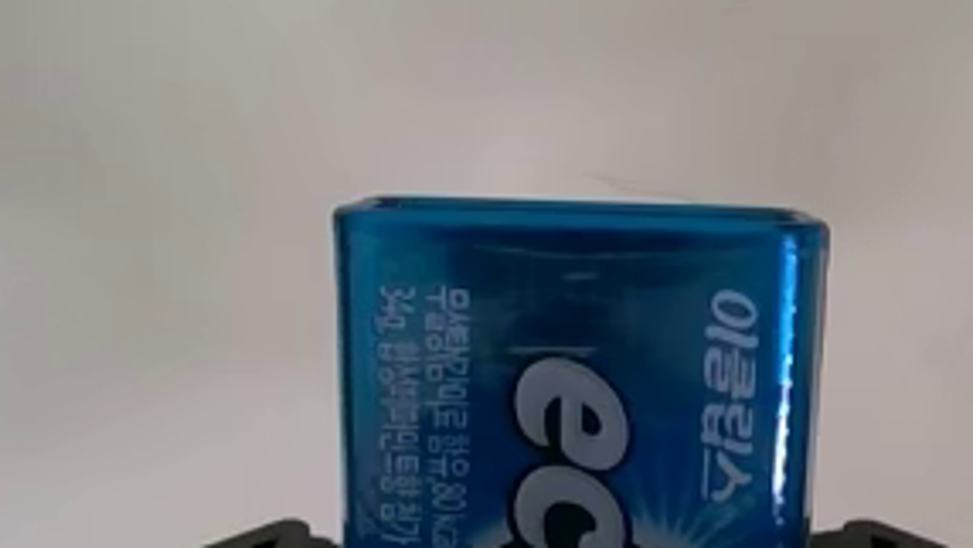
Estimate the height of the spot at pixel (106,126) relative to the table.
Its height is 0 mm.

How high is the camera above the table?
The camera is at 225 mm.

